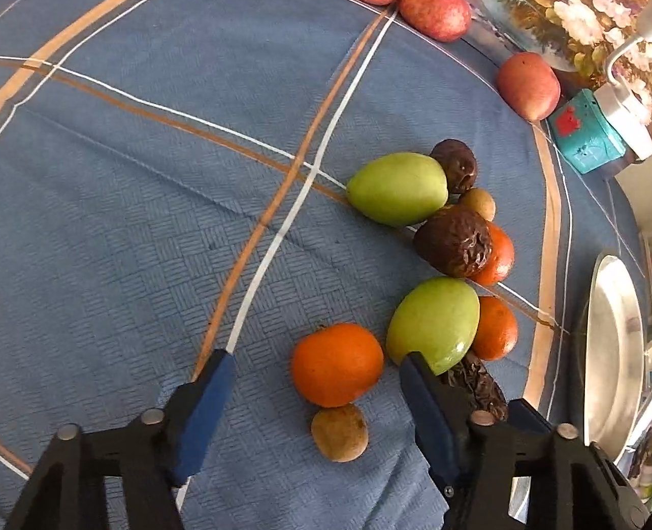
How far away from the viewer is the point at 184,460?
6.0cm

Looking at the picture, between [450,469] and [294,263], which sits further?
[294,263]

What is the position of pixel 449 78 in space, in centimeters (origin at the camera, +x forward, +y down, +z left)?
(23.0, -16.8, -11.3)

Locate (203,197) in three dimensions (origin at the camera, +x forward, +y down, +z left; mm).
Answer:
(136, -32, 57)

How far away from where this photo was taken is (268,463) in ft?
0.38

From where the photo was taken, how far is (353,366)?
110mm

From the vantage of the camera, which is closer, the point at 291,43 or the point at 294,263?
the point at 294,263

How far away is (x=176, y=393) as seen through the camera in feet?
0.26

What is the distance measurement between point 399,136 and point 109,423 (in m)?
0.22

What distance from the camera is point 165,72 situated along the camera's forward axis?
145 millimetres

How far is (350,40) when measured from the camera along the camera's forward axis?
20.2cm

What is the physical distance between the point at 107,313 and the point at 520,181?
29.5cm

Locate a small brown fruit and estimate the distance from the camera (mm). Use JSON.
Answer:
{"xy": [339, 432], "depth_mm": 111}

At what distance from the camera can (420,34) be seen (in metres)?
0.24

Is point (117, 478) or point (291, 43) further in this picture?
point (291, 43)

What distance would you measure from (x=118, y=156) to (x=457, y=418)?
0.590 ft

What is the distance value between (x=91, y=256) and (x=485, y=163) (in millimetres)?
259

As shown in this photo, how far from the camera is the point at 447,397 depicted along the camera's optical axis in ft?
0.28
